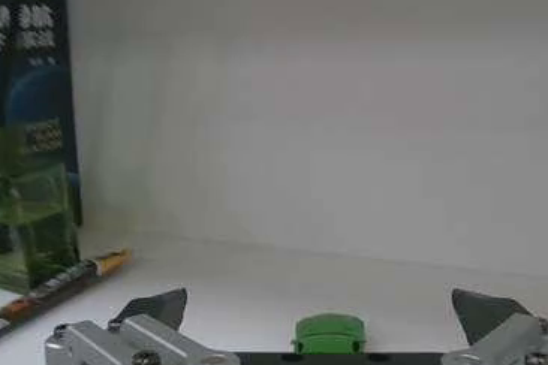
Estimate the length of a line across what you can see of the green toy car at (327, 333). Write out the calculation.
Actual span ≈ 3.5 cm
Edges: (294, 333), (364, 333)
Span in the image = 364 - 294 = 70 px
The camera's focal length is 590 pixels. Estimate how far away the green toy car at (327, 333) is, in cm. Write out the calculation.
Depth = focal length * actual span / span in the image = 590 * 3.5 / 70 = 29.5 cm
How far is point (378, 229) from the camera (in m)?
0.427
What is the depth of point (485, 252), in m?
0.399
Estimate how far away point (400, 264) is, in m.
0.423
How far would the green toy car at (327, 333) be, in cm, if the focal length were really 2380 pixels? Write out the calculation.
Depth = focal length * actual span / span in the image = 2380 * 3.5 / 70 = 119.0 cm
